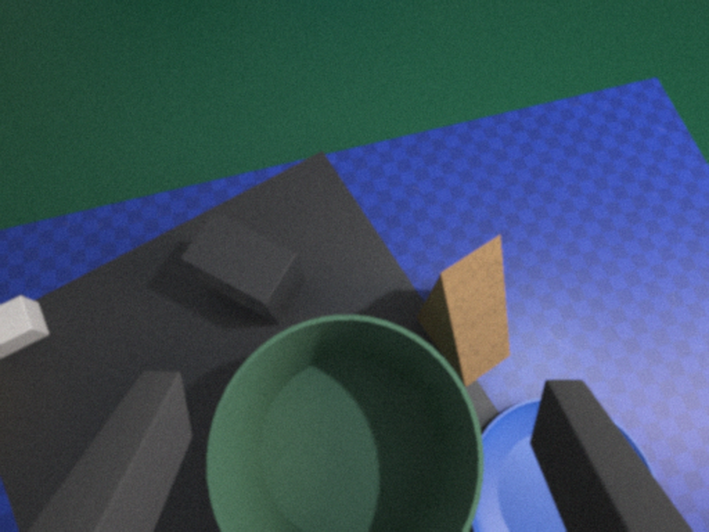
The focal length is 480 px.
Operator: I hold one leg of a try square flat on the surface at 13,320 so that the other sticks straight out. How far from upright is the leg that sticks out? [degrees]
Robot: 0
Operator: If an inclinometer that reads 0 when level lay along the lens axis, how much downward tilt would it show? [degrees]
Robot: 71
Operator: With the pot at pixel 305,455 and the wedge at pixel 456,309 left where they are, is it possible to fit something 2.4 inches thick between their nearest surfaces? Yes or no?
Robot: No.
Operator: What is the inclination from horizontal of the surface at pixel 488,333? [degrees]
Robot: 60
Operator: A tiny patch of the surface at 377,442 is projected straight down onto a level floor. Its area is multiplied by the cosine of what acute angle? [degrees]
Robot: 0
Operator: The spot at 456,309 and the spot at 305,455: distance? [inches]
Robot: 7.2
